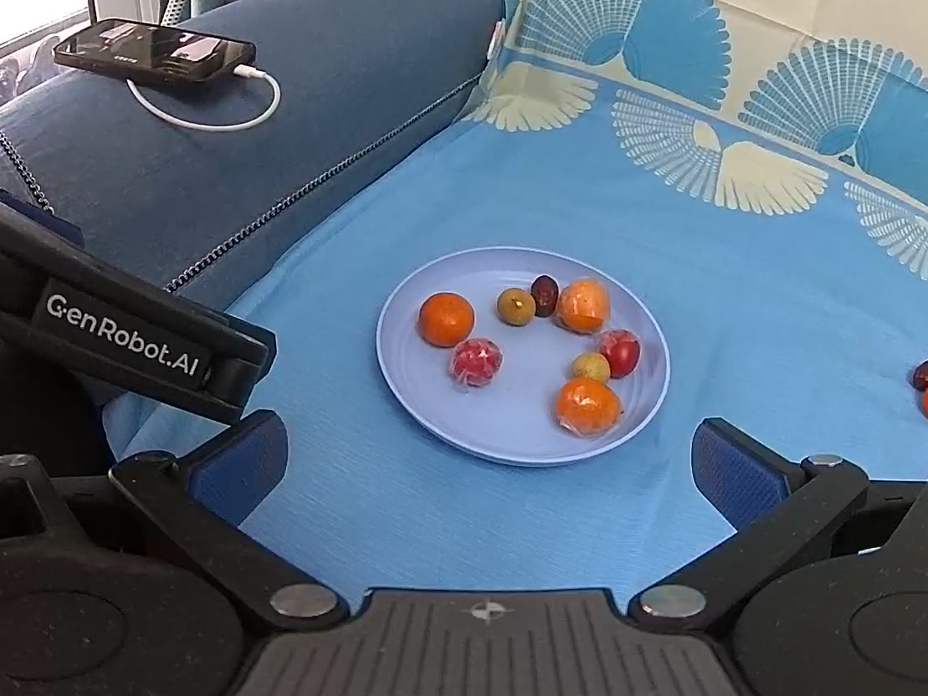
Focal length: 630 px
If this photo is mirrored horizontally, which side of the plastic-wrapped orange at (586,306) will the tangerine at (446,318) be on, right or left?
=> right
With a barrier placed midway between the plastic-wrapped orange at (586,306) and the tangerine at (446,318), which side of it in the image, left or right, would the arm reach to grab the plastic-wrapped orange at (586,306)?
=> right
